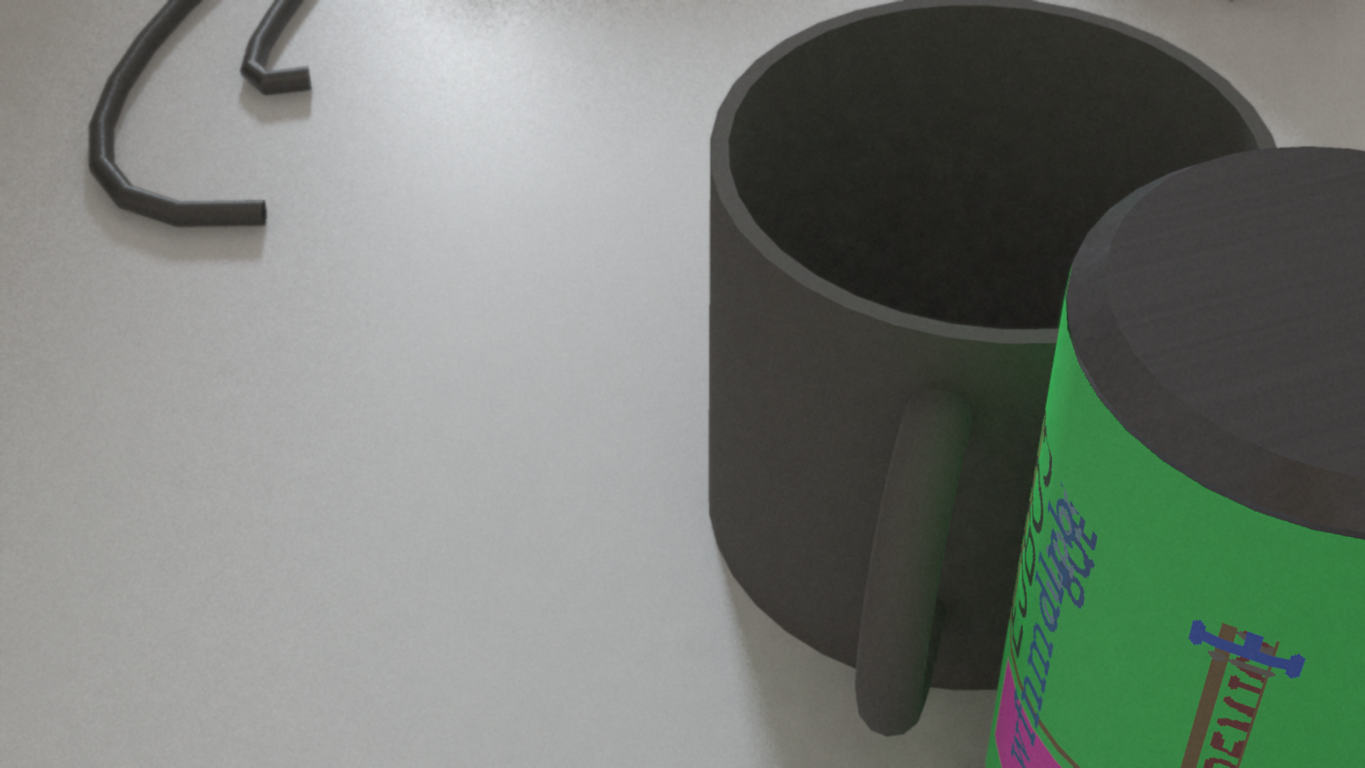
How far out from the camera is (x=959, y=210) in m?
0.375

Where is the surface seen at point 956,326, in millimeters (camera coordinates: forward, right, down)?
(283, 40, -8)

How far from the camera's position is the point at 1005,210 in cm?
37.3

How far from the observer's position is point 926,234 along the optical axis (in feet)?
1.245

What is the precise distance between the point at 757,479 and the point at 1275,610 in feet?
0.411

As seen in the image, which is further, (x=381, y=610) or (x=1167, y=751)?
(x=381, y=610)

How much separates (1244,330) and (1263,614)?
32 millimetres

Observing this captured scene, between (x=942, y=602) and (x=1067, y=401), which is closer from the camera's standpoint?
(x=1067, y=401)

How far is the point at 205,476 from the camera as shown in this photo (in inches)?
14.72

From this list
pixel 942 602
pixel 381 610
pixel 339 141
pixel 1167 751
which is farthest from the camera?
pixel 339 141

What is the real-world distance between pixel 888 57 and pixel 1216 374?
14.7cm

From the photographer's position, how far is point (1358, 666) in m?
0.218

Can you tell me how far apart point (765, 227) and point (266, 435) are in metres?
0.107

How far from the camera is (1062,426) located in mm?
233

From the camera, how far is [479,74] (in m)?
0.469

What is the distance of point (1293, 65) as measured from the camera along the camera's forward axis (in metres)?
0.470

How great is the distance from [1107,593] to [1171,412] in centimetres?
2.9

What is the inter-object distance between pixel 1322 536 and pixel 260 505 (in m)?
0.219

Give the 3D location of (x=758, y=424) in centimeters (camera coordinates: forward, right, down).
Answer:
(32.0, 1.2, 0.7)

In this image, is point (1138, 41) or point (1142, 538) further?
point (1138, 41)

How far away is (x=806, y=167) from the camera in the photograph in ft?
1.167

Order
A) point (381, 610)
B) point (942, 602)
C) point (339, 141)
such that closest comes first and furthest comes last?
point (942, 602)
point (381, 610)
point (339, 141)

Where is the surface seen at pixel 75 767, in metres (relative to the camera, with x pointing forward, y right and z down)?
(0.326, -0.101, 0.064)
